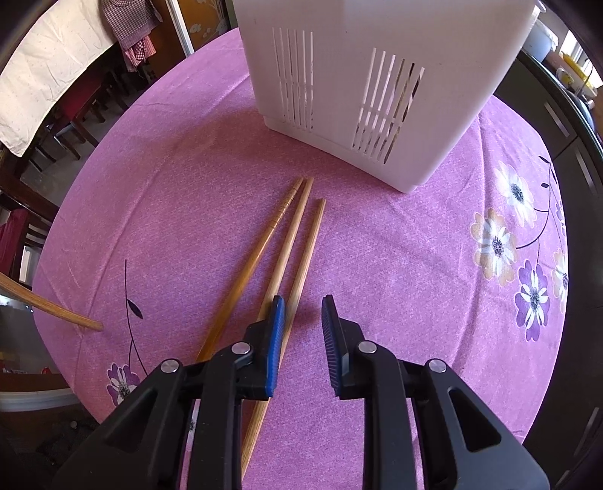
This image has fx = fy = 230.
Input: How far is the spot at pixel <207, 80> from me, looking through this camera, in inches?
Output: 8.1in.
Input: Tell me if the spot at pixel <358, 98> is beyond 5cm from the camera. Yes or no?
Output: Yes.
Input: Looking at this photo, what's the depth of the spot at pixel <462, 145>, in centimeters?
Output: 16.8cm.
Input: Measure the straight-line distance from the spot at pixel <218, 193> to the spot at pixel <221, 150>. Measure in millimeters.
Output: 41mm.
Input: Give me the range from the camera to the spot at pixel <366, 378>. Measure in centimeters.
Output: 6.8cm.
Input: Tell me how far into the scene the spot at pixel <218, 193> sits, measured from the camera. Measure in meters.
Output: 0.156m.
